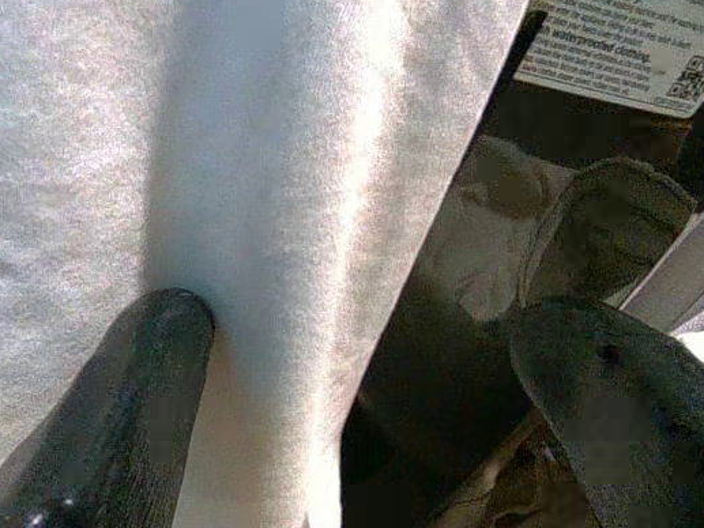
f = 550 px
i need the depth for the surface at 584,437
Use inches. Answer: approximately 3.4in
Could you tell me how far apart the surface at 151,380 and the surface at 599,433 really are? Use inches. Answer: approximately 2.5in
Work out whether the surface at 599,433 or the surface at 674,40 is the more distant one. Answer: the surface at 674,40
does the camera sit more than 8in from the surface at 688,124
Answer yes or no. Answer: no
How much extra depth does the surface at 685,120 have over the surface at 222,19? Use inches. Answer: approximately 2.3in
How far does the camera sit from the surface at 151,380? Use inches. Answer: approximately 2.8in
